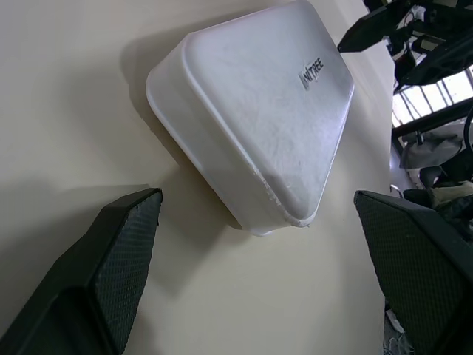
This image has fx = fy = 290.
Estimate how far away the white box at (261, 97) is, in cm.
11.2
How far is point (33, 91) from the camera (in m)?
0.085
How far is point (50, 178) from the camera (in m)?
0.083
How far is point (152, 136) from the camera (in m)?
0.108
